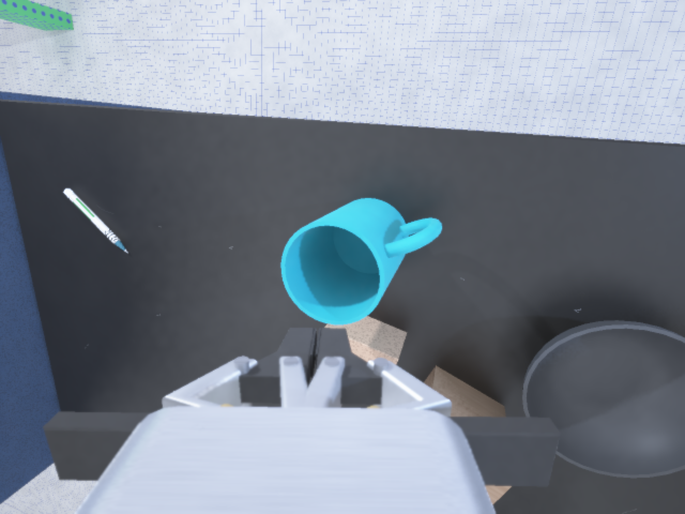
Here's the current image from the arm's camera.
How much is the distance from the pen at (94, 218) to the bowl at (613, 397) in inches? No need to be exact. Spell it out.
twenty-three inches
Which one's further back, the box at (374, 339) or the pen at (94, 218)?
the pen
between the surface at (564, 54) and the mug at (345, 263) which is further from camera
the surface at (564, 54)
